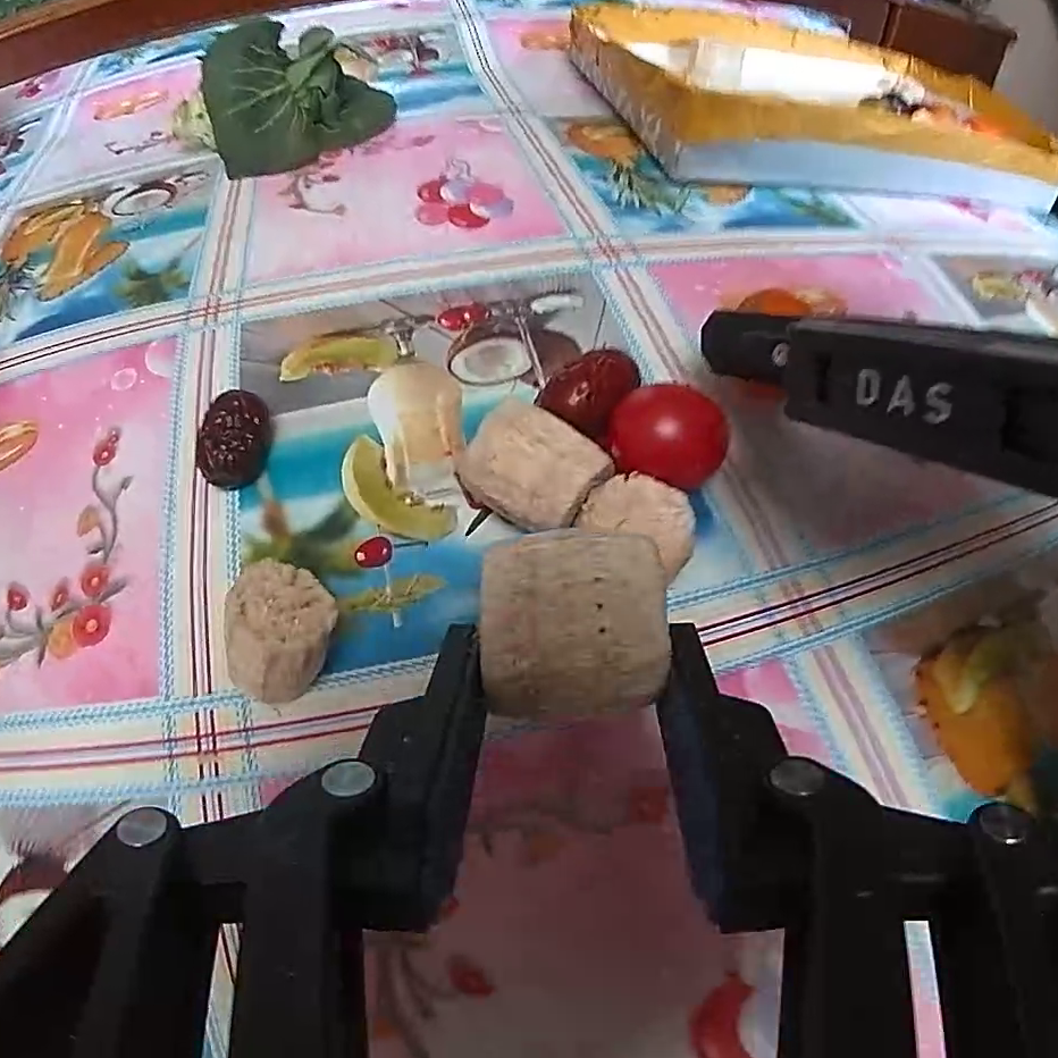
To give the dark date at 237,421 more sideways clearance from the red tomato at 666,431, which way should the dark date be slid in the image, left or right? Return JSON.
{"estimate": "left"}
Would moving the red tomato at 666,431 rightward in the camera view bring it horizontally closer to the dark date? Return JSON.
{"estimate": "no"}
